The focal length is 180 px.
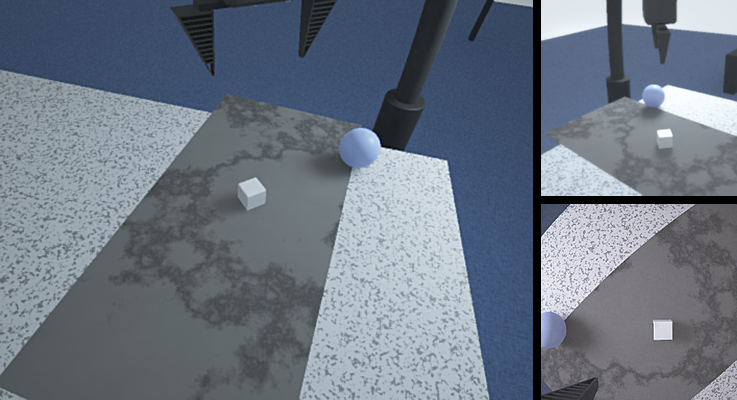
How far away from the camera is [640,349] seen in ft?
1.108

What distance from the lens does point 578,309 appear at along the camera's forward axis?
344mm

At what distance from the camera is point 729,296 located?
328 mm

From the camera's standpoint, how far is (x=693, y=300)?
0.332m

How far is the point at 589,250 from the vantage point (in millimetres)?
343

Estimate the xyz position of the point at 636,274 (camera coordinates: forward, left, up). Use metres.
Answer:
(0.337, 0.005, 0.052)

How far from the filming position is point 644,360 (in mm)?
337

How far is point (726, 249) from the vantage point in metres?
0.327

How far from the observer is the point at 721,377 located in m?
0.329

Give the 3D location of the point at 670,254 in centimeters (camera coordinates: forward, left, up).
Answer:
(33.4, -5.8, 9.2)

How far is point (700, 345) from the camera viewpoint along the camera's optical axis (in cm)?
33.1

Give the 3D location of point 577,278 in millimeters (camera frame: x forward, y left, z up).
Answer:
(344, 121, 48)
